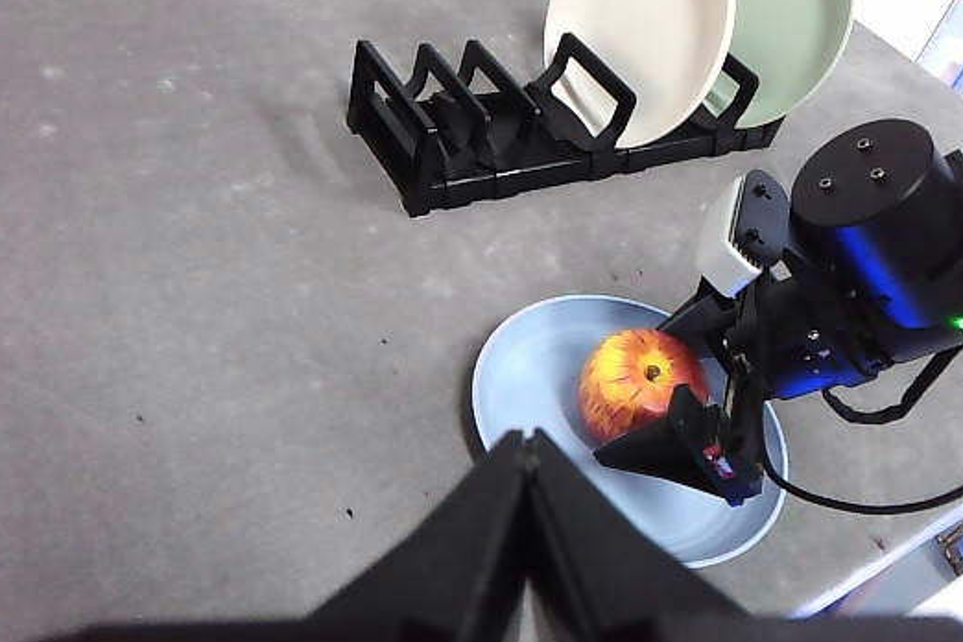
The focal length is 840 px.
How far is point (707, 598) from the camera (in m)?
0.08
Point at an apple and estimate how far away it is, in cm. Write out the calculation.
Position in the image: (631, 373)
Edges: (577, 401), (693, 353)
Apparent size = sqrt((693 - 577)**2 + (401 - 353)**2) = 126 px
Real size ~ 7.3 cm
Depth = focal length * real size / apparent size = 840 * 7.3 / 126 = 48.7 cm
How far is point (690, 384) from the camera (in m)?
0.47
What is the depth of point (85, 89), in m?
0.62
